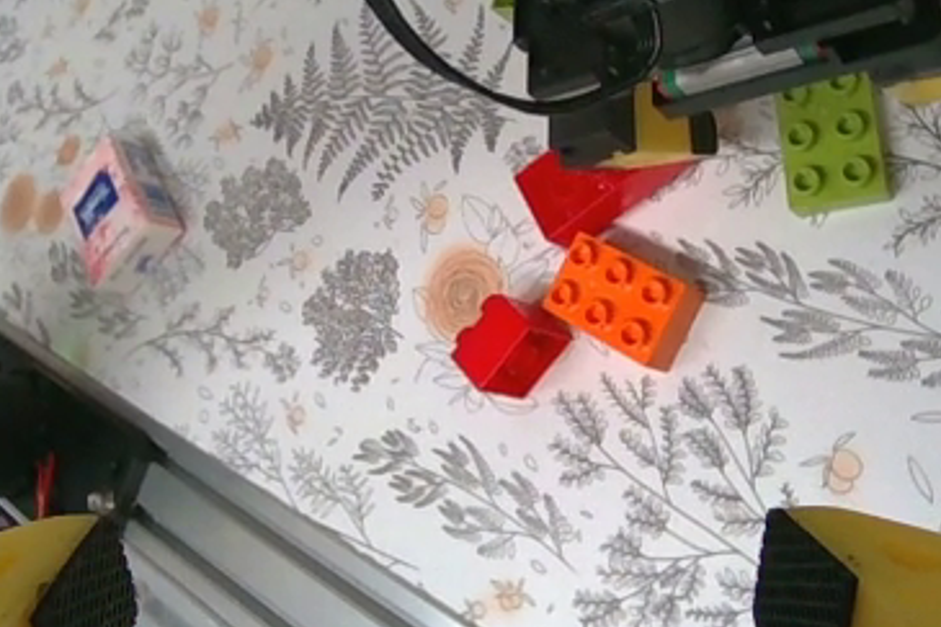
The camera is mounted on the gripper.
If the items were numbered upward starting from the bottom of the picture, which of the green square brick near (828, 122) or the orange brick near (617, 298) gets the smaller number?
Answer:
the orange brick
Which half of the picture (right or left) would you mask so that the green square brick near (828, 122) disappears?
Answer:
right
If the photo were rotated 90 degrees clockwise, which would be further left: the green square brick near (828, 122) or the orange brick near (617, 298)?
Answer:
the orange brick
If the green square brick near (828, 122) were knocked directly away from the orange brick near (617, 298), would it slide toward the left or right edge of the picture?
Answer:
right
